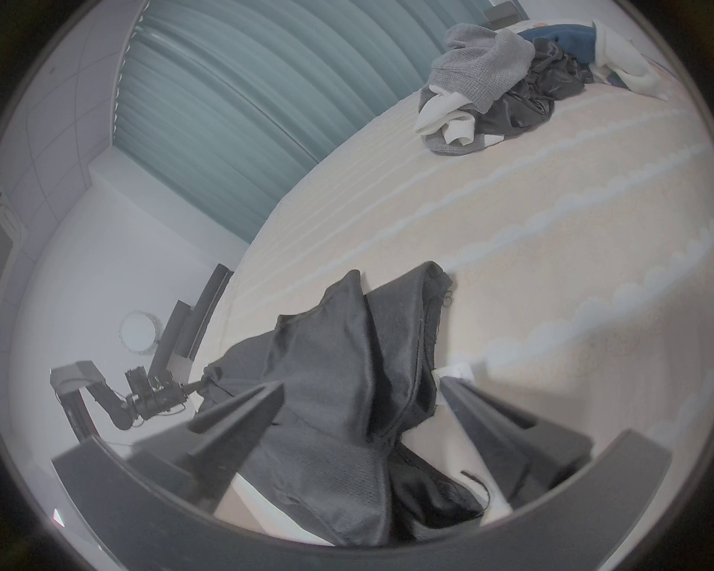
Query: Give an estimate of the distance between point (462, 231) and point (394, 188).
A. 5.9 inches
B. 16.3 inches
C. 3.5 inches
D. 9.8 inches
Result: A. 5.9 inches
Query: Which is nearest the camera out of point (230, 262) and point (345, 321)?
A. point (345, 321)
B. point (230, 262)
Result: A. point (345, 321)
Query: the depth at point (214, 242)?
A. 127.4 inches
B. 80.1 inches
Result: B. 80.1 inches
Query: Quick check: how far is point (214, 242) from point (345, 321)?
A. 70.4 inches
B. 103.6 inches
Result: B. 103.6 inches
Query: What's the camera's distance to point (462, 231)?
A. 10.2 inches
B. 5.9 inches
C. 17.7 inches
Result: B. 5.9 inches
Query: Do you think point (504, 309) or point (322, 332) is closer to the camera?
A. point (504, 309)
B. point (322, 332)
Result: A. point (504, 309)
Query: What's the straight distance from point (230, 262) over to point (322, 332)?
A. 46.5 inches
B. 21.3 inches
C. 101.8 inches
Result: C. 101.8 inches
Query: distance from camera to point (394, 188)?
A. 17.1 inches
B. 10.2 inches
Result: B. 10.2 inches
